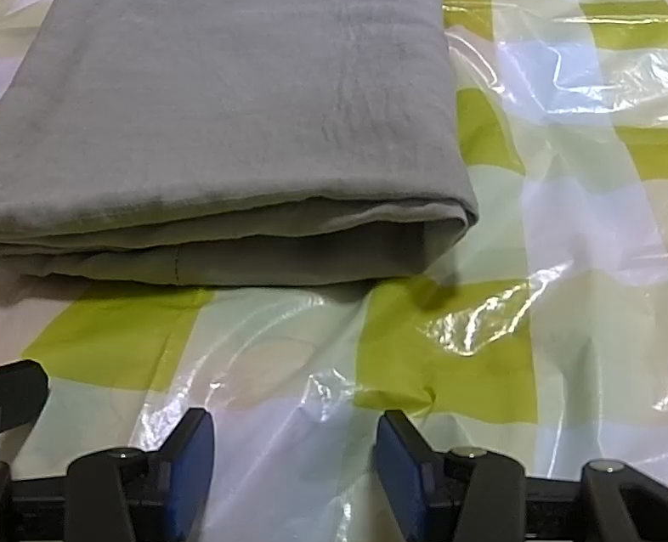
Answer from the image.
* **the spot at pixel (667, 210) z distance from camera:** 22.5 centimeters
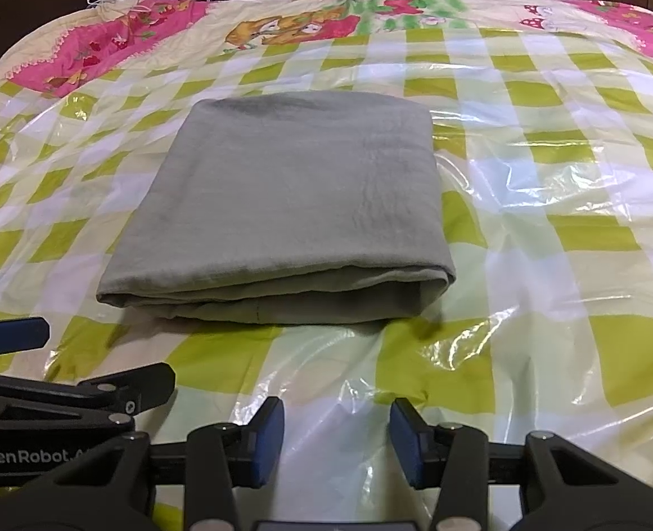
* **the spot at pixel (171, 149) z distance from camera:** 31.2 centimeters
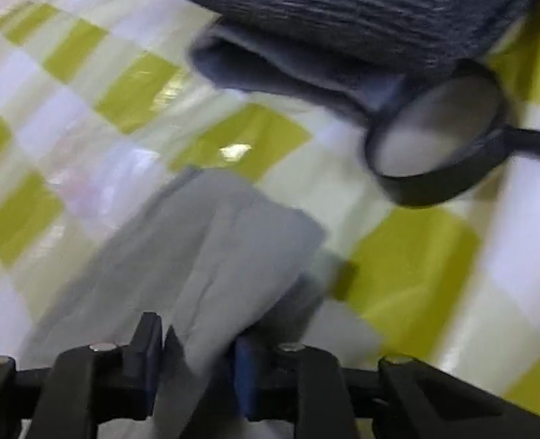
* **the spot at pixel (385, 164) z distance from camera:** 18.9 centimeters
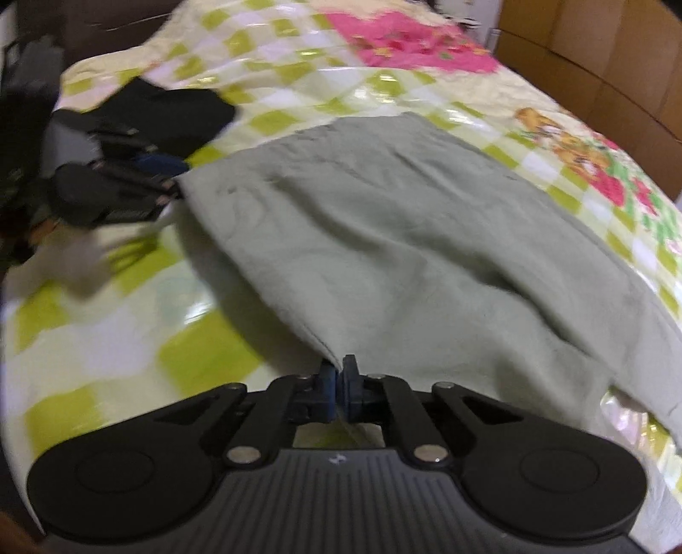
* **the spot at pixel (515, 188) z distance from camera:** 31.7 centimeters
